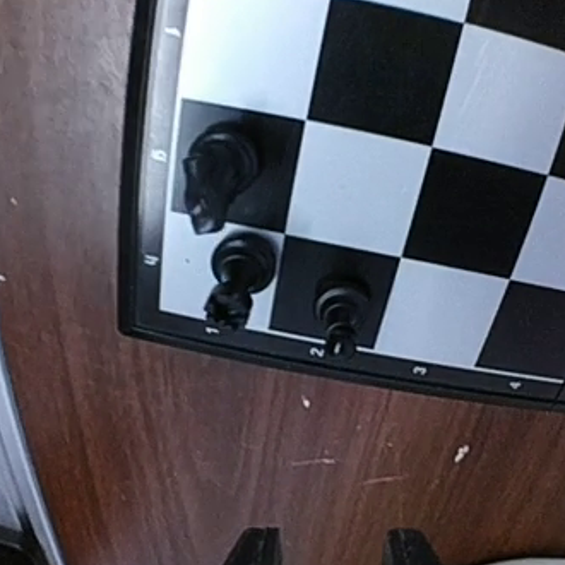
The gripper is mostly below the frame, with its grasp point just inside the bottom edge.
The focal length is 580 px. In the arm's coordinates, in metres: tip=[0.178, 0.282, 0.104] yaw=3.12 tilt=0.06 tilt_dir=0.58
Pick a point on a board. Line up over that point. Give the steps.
Board: at (543, 81)
Where the gripper would land: (343, 338)
Gap right in the image ≈ 0.050 m
Gap up in the image ≈ 0.068 m
Image right, in the arm's axes = (cos(yaw), sin(yaw)) = (cos(3.12), sin(3.12)) = (-1.000, 0.022)
Image up, in the arm's axes = (-sin(yaw), cos(yaw)) = (-0.022, -1.000)
Move = gap right × image right + gap up × image up = 0.050 × (-1.000, 0.022) + 0.068 × (-0.022, -1.000) = (-0.051, -0.067) m
New position = tip + move = (0.178, 0.282) + (-0.051, -0.067) = (0.127, 0.215) m
Distance to move = √((-0.051)² + (-0.067)²) = 0.084 m
Lined up already (within 0.02 m)? 0.084 ≥ 0.02, so no
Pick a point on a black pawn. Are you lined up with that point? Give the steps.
Black pawn: at (242, 261)
Where the gripper would land: (343, 338)
Gap right in the image ≈ -0.025 m
Gap up in the image ≈ 0.022 m
Image right, in the arm's axes = (cos(yaw), sin(yaw)) = (cos(3.12), sin(3.12)) = (-1.000, 0.022)
Image up, in the arm's axes = (-sin(yaw), cos(yaw)) = (-0.022, -1.000)
Move = gap right × image right + gap up × image up = -0.025 × (-1.000, 0.022) + 0.022 × (-0.022, -1.000) = (0.025, -0.023) m
New position = tip + move = (0.178, 0.282) + (0.025, -0.023) = (0.203, 0.259) m
Distance to move = √(0.025² + (-0.023)²) = 0.034 m
Lined up (within 0.02 m)? 0.034 ≥ 0.02, so no
